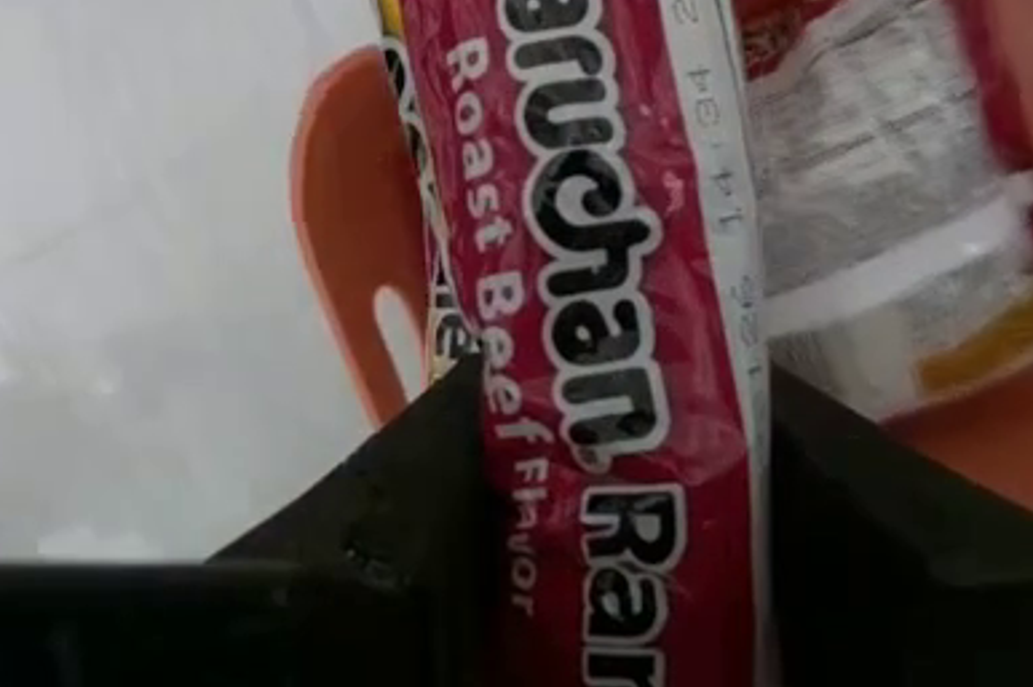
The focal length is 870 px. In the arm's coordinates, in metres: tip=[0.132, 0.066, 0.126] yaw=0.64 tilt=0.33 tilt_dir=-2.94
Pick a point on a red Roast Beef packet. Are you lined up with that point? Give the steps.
Red Roast Beef packet: pixel (574, 287)
Going straight down, the gripper lands at: (590, 384)
Error right in the picture ≈ 0.004 m
Error up in the picture ≈ 0.022 m
Picture right, in the arm's axes = (cos(yaw), sin(yaw)) = (cos(0.64), sin(0.64)) = (0.802, 0.597)
Picture up, in the arm's axes = (-sin(yaw), cos(yaw)) = (-0.597, 0.802)
Move = error right × picture right + error up × picture up = 0.004 × (0.802, 0.597) + 0.022 × (-0.597, 0.802) = (-0.010, 0.020) m
Target = tip + move = (0.132, 0.066) + (-0.010, 0.020) = (0.122, 0.086) m
Distance to move = √((-0.010)² + 0.020²) = 0.022 m
Lined up (within 0.02 m)? 0.022 ≥ 0.02, so no
